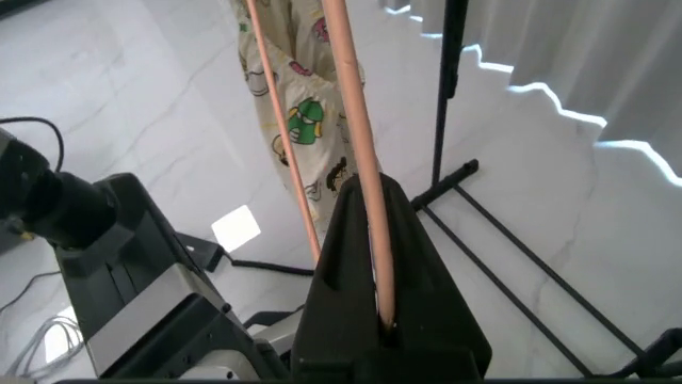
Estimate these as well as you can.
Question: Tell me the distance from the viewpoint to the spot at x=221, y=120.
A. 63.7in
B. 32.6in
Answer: A

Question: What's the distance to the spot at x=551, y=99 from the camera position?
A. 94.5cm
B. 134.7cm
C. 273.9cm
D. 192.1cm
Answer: B

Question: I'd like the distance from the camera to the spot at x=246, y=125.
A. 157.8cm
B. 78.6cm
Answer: A

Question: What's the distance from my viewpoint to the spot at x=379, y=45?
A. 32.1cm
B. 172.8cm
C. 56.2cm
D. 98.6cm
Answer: B

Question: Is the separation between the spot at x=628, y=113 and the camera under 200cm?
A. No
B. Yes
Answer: B

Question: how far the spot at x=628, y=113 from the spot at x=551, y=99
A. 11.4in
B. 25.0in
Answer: A

